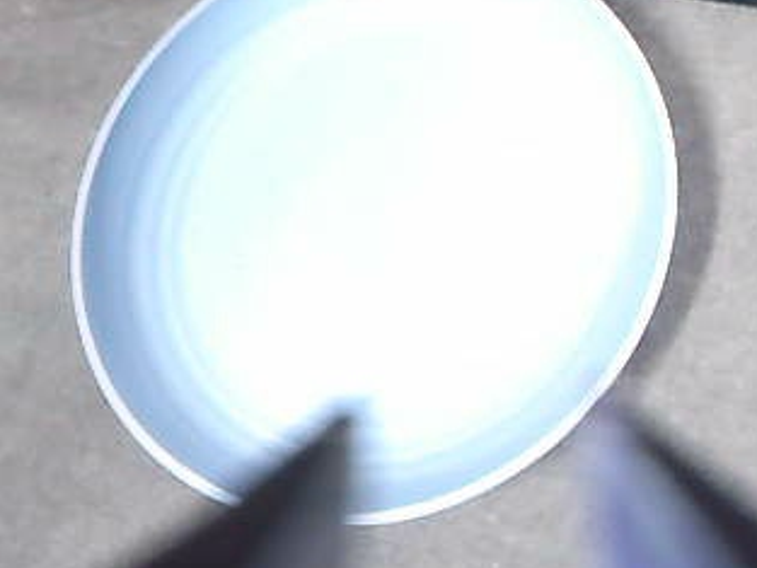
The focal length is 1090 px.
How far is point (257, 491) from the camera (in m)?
0.102
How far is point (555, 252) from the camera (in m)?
0.347
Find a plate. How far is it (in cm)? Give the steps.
Location: (378, 192)
Edges: (86, 176), (667, 264)
Size in pixels = sqrt((667 - 86)^2 + (264 - 176)^2) = 588 px
True size ≈ 19.4 cm
Depth = focal length * true size / size in pixels = 1090 * 19.4 / 588 = 36.0 cm
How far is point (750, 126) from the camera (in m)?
0.346
